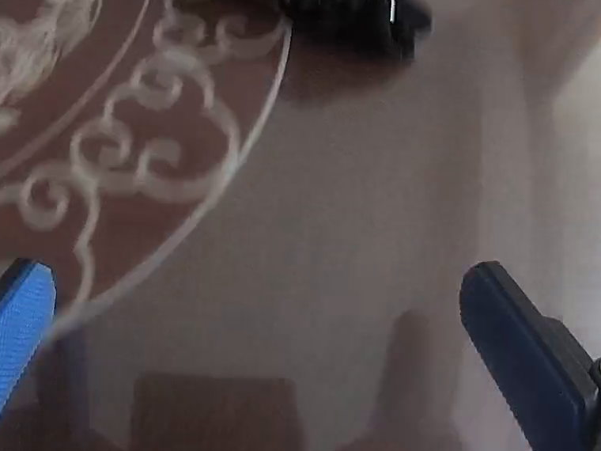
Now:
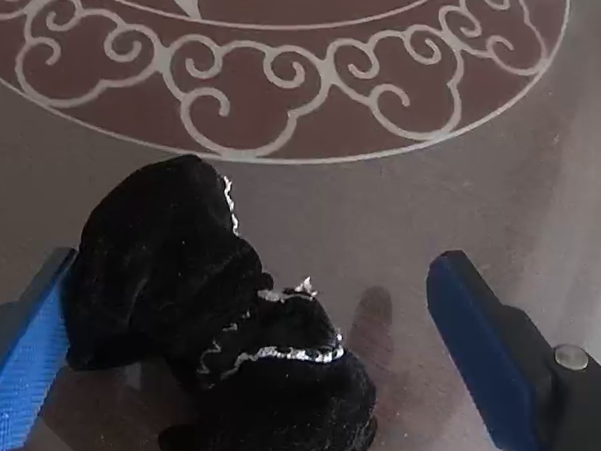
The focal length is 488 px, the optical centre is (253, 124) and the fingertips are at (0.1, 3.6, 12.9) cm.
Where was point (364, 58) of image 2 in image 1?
out of view
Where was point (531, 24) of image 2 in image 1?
[214, 108]
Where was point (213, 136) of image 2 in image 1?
out of view
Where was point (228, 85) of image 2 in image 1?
out of view
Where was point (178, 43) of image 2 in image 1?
out of view
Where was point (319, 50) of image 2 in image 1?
out of view
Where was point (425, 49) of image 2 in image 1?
[48, 202]
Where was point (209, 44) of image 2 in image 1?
out of view
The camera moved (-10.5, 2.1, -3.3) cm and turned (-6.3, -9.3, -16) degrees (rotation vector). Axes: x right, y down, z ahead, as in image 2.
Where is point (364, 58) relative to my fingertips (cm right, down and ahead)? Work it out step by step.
Match in image 1: out of view, so can't triangulate
Depth by eye ~ 17.0 cm
Right of the camera = (x - centre x) * depth / focal length = (364 - 253) * 17.0 / 488 = 3.9 cm
Down from the camera = (y - centre y) * depth / focal length = (58 - 124) * 17.0 / 488 = -2.3 cm
From the fingertips = (right, down, depth) - fingertips = (3.9, -2.3, 17.0) - (0.1, 3.6, 12.9) = (3.8, -5.9, 4.1) cm
Between the fingers? no
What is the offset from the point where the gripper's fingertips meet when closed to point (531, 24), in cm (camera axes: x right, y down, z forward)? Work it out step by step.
Match in image 1: (214, 108)
Lens distortion: too large to triangulate
Depth by eye ~ 18.6 cm
Right of the camera ~ 12.2 cm
Down from the camera ~ -4.4 cm
From the fingertips = (right, down, depth) - fingertips = (12.2, -4.4, 18.6) - (0.1, 3.6, 12.9) = (12.1, -8.0, 5.7) cm
Between the fingers? no
